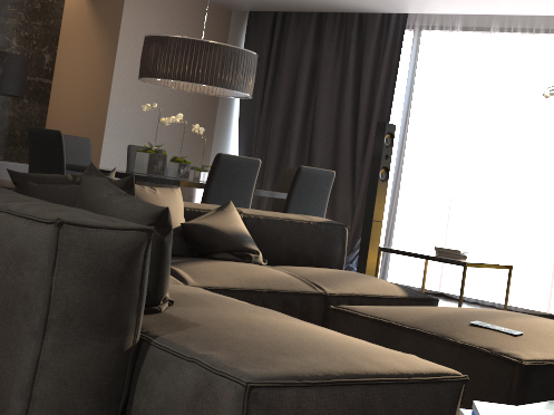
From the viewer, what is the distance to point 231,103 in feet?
33.9

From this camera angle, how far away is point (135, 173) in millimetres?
6769

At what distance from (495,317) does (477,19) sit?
5591 mm

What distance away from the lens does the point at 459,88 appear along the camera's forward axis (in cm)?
884

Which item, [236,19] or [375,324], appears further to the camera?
[236,19]

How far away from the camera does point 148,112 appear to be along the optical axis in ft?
31.3

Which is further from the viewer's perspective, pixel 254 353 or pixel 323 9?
pixel 323 9

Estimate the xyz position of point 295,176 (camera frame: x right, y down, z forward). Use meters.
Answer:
(0.13, -0.21, 6.62)

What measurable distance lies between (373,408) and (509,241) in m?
6.12

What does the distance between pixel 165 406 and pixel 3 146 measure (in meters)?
7.51

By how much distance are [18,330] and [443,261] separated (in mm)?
2889

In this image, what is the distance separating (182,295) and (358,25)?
6.49 metres

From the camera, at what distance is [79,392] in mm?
2580

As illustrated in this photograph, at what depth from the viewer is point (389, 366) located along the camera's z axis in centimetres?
262

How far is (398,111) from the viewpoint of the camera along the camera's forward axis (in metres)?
9.20

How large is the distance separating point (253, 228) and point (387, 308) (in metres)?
1.34

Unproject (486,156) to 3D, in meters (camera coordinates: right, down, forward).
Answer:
(1.87, -0.45, 8.62)

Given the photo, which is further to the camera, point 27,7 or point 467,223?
point 27,7

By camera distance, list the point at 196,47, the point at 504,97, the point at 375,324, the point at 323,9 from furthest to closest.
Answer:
the point at 323,9 → the point at 504,97 → the point at 196,47 → the point at 375,324

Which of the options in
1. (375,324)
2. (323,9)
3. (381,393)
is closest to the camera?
(381,393)

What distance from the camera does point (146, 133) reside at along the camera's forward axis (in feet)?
31.4

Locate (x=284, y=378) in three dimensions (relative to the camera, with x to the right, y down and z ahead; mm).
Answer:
(22, 406, 2382)

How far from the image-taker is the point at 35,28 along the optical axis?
9700 millimetres
